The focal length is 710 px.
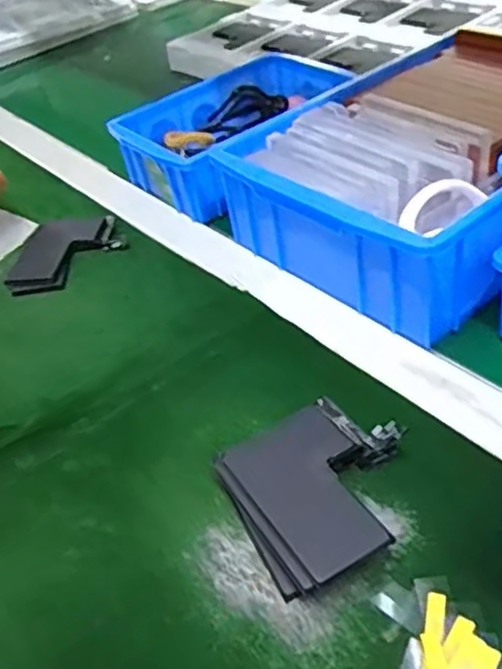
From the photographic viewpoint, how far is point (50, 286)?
0.554 metres

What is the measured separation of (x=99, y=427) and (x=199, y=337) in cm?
9.3

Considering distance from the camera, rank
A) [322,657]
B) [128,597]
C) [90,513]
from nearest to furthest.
1. [322,657]
2. [128,597]
3. [90,513]

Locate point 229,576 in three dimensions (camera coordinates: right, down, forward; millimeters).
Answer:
(-10, 114, 337)

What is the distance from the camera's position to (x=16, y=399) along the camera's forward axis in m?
0.451

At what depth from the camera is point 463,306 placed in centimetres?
43.7

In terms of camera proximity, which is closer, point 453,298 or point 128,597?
point 128,597

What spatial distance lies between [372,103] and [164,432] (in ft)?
0.968

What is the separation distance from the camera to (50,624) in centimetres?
32.9

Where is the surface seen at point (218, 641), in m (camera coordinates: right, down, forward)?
(-0.014, 0.134, 0.313)

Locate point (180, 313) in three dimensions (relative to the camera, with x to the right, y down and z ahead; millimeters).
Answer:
(-50, -15, 500)

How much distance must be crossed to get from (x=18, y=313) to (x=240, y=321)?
0.181 m

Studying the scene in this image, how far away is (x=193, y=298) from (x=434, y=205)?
17.8 cm

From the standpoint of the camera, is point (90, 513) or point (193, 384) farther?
point (193, 384)

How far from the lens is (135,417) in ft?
1.404

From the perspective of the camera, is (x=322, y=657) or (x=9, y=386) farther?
(x=9, y=386)

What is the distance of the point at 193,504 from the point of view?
1.219ft

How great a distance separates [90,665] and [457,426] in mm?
223

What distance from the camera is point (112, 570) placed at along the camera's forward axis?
0.346 meters

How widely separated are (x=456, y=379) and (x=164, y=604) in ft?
0.681

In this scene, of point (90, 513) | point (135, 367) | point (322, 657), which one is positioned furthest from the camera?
point (135, 367)

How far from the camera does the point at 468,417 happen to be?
40.1 centimetres

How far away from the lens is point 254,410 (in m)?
0.421
